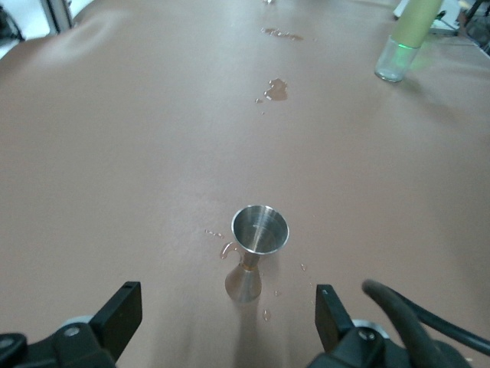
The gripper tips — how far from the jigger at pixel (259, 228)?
4 inches
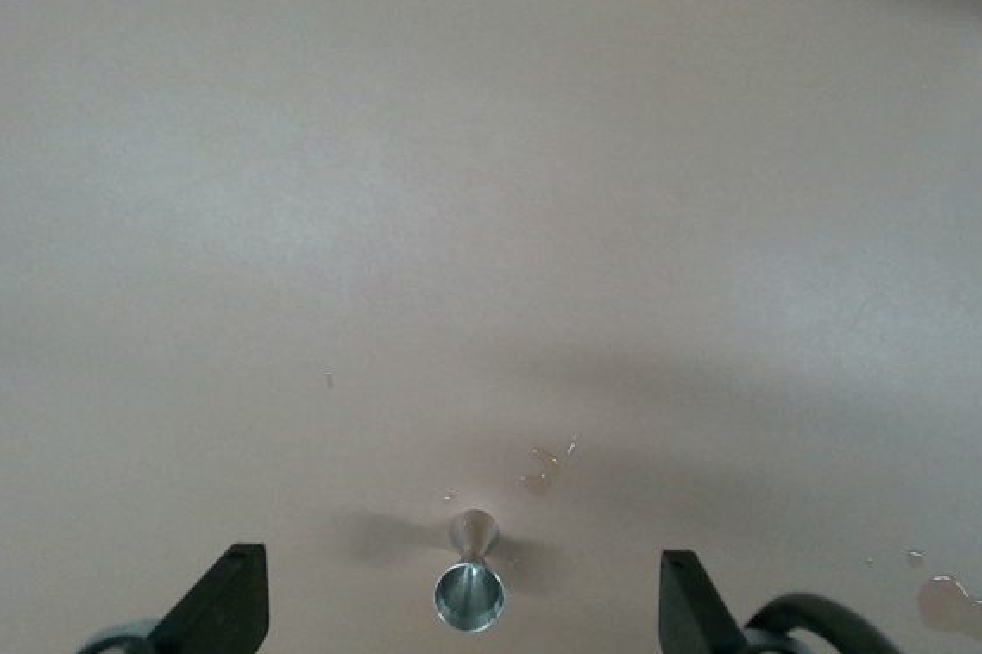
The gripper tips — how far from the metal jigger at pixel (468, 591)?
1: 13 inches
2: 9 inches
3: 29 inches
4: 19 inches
1: 13 inches
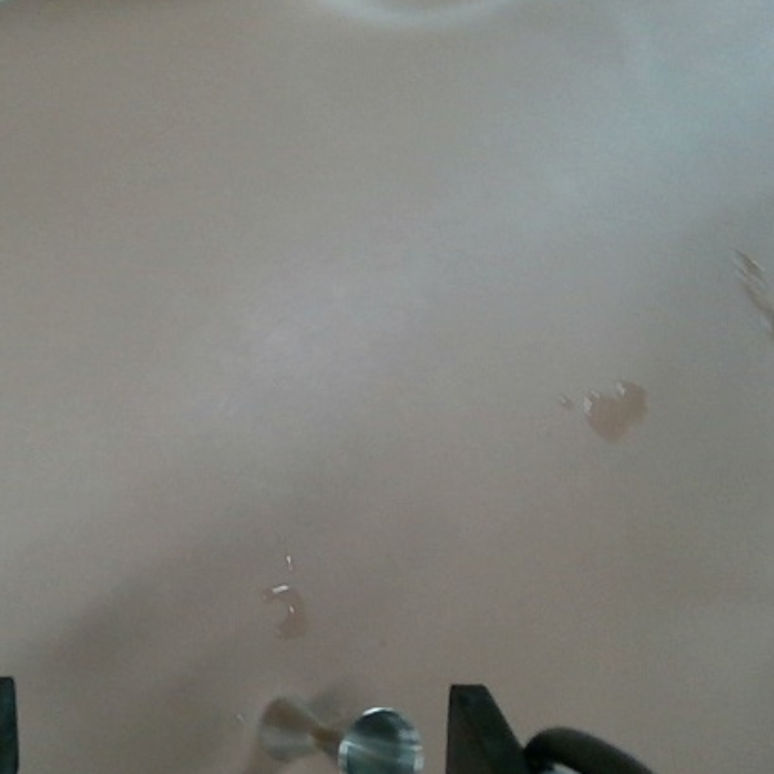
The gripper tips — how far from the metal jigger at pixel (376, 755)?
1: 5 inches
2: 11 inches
2: 11 inches
